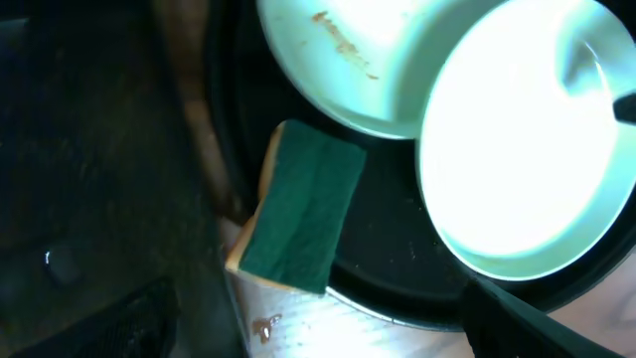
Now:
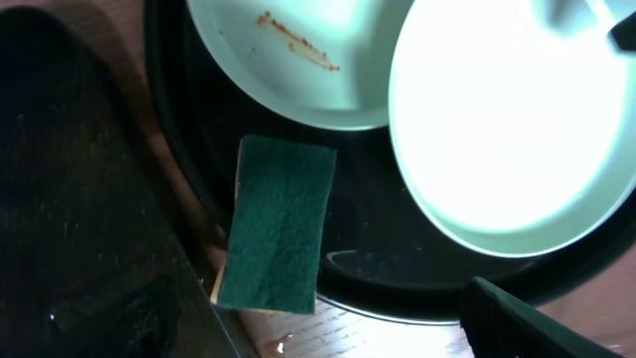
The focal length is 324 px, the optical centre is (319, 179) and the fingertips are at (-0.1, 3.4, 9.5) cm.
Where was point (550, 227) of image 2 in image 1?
[534, 257]
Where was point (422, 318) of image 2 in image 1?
[407, 319]
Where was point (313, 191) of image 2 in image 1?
[339, 184]
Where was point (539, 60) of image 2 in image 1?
[548, 111]
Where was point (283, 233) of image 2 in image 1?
[305, 217]
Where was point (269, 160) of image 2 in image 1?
[305, 147]
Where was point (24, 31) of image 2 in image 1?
out of view
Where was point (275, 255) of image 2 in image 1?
[294, 236]
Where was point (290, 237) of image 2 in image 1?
[311, 222]
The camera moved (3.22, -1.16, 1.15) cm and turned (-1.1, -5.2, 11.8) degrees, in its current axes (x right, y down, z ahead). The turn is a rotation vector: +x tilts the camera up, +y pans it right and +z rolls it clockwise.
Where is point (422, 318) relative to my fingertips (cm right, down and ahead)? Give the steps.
Same point in image 1: (407, 319)
Lens distortion: small
Without the rotation = (407, 319) rotated by (1.1, 5.2, -11.8) degrees = (466, 292)
Disparity in x = 466 - 422 = 44 px
Pixels from centre = 466 - 319 = 147 px
Depth = (focal length · move right - pixels from centre · move ahead) / disparity = (324 · 3.22 - 147 · 1.15) / 44 = (1043.28 - 169.05) / 44 = 874.23 / 44 = 19.9 cm
Right of the camera = (x - centre x) · depth / focal length = (422 - 319) · 19.9 / 324 = 6.3 cm
Down from the camera = (y - centre y) · depth / focal length = (318 - 179) · 19.9 / 324 = 8.5 cm
From the fingertips = (right, down, depth) - fingertips = (6.3, 8.5, 19.9) - (-0.1, 3.4, 9.5) = (6.4, 5.1, 10.4) cm
Between the fingers? no
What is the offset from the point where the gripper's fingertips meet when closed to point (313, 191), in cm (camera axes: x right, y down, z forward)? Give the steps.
Same point in image 1: (339, 184)
Lens distortion: small
Without the rotation = (339, 184) rotated by (1.1, 5.2, -11.8) degrees = (369, 171)
Disparity in x = 369 - 313 = 56 px
Pixels from centre = 369 - 319 = 50 px
Depth = (focal length · move right - pixels from centre · move ahead) / disparity = (324 · 3.22 - 50 · 1.15) / 56 = (1043.28 - 57.5) / 56 = 985.78 / 56 = 17.6 cm
Right of the camera = (x - centre x) · depth / focal length = (313 - 319) · 17.6 / 324 = -0.3 cm
Down from the camera = (y - centre y) · depth / focal length = (191 - 179) · 17.6 / 324 = 0.7 cm
From the fingertips = (right, down, depth) - fingertips = (-0.3, 0.7, 17.6) - (-0.1, 3.4, 9.5) = (-0.2, -2.7, 8.1) cm
Between the fingers? no
